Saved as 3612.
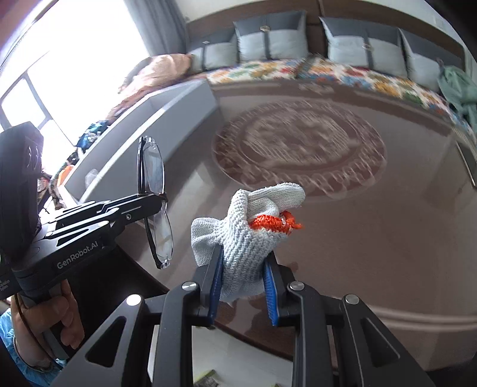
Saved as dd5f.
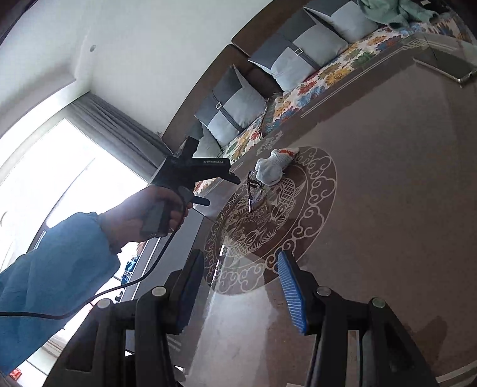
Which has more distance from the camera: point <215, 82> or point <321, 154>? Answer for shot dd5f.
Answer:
point <215, 82>
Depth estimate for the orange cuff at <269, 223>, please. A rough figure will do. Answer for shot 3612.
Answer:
approximately 10 centimetres
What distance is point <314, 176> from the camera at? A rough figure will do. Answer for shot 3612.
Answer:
approximately 27 centimetres
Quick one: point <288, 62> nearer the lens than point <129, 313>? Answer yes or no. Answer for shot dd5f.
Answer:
no
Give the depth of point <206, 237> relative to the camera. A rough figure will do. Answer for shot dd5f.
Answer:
approximately 51 centimetres
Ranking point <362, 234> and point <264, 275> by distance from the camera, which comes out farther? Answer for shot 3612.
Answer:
point <362, 234>
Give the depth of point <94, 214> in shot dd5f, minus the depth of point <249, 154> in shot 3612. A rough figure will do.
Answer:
-10 centimetres
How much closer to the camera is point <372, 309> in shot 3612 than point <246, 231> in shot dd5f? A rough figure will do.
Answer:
22 centimetres
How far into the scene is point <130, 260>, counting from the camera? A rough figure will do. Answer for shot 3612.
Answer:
approximately 27 centimetres
